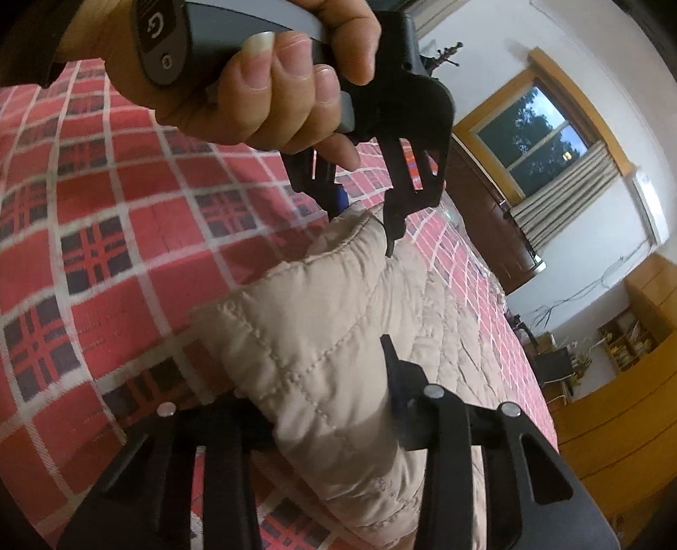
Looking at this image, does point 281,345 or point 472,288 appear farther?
point 472,288

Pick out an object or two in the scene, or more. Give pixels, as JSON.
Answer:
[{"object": "curtained window", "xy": [538, 130]}]

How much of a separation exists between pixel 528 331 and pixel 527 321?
1.682ft

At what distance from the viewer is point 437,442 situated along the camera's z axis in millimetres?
59

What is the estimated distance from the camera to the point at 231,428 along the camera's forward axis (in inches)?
2.42

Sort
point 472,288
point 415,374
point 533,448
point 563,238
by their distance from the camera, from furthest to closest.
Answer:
point 563,238, point 472,288, point 415,374, point 533,448

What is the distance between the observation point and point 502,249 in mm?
2294

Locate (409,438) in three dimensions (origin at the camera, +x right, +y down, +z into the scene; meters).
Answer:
(0.021, 0.048, 0.065)

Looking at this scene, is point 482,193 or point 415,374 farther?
point 482,193

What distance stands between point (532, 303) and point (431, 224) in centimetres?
265.6

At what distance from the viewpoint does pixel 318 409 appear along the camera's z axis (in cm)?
7.3

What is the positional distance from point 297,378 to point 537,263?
2.903m

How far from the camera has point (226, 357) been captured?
74 mm

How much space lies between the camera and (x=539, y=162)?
1.956 meters

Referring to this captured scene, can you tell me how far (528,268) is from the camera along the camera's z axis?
2.185 metres

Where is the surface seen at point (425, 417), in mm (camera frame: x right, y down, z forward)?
(28, 45, 71)

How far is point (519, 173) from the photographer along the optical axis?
2.113m

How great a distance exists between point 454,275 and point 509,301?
2607 mm
